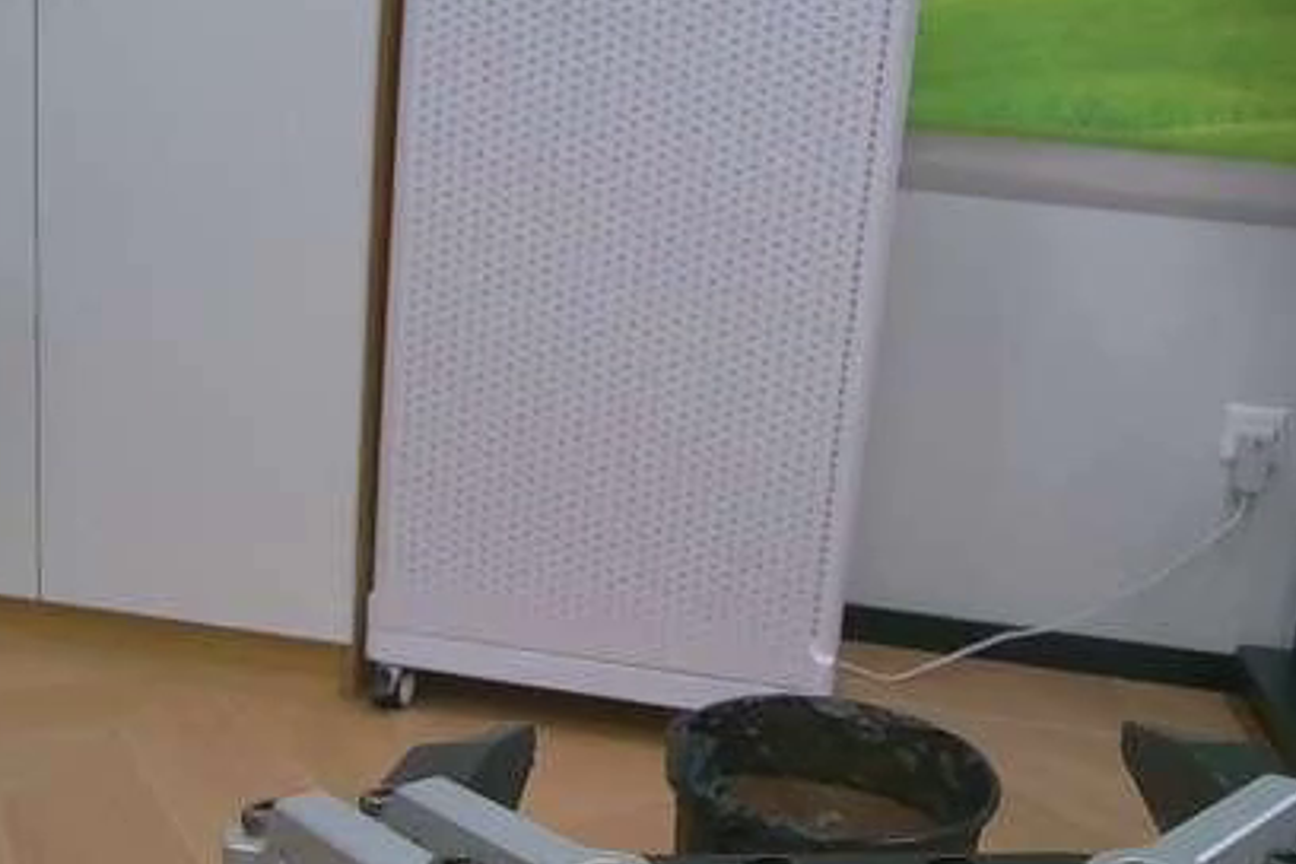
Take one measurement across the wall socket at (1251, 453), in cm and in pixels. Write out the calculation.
Actual size: about 13.4 cm
Edge pixels: (1247, 495), (1257, 403)
Size in the image = sqrt((1257 - 1247)^2 + (495 - 403)^2) = 93 px
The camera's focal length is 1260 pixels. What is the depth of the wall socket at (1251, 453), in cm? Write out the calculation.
Depth = focal length * actual size / size in the image = 1260 * 13.4 / 93 = 181.5 cm
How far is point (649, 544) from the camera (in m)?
1.44
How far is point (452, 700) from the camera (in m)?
1.56
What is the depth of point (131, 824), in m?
1.19
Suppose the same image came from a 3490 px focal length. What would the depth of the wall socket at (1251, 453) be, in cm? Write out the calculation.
Depth = focal length * actual size / size in the image = 3490 * 13.4 / 93 = 502.9 cm
